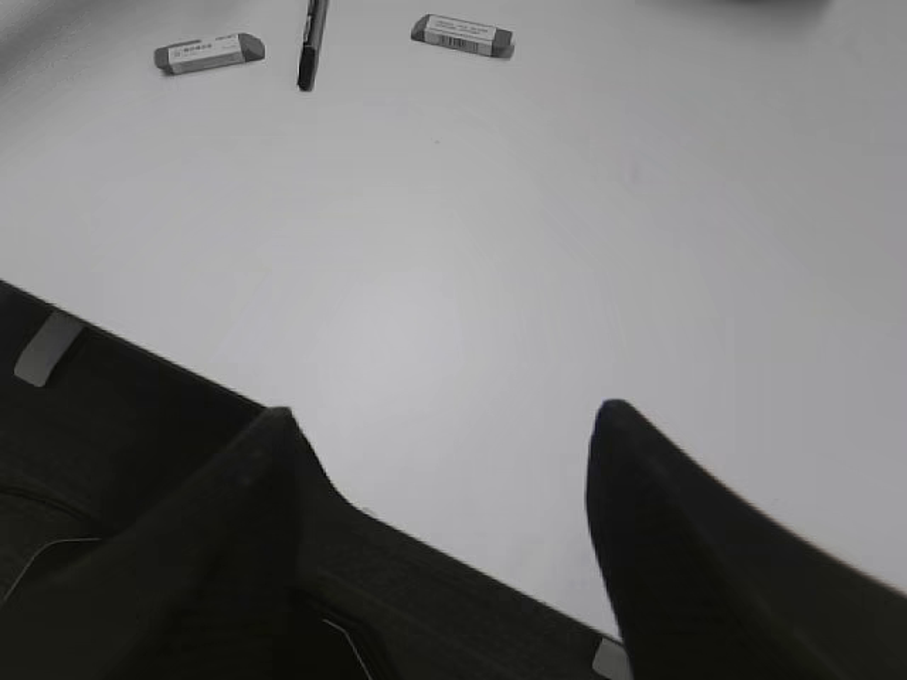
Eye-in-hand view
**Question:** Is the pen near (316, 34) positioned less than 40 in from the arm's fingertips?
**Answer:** yes

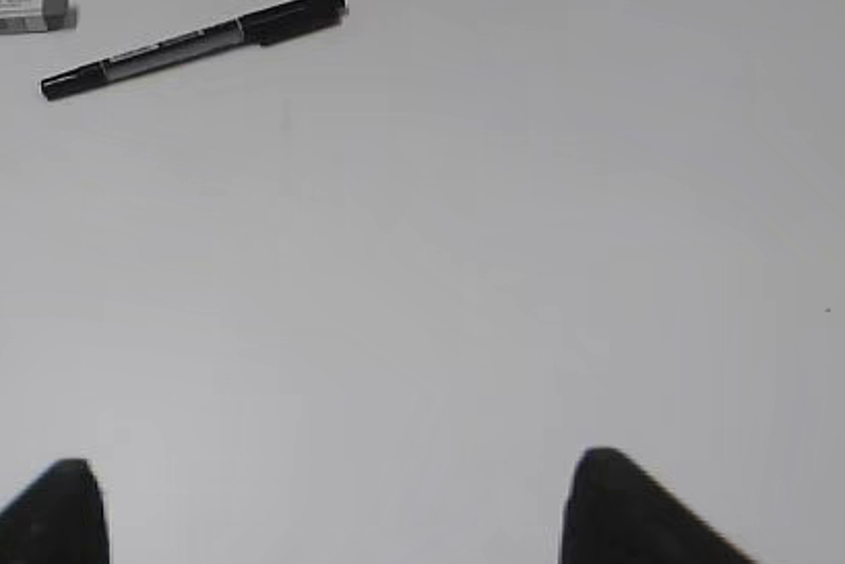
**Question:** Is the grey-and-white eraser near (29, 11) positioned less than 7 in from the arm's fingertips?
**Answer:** no

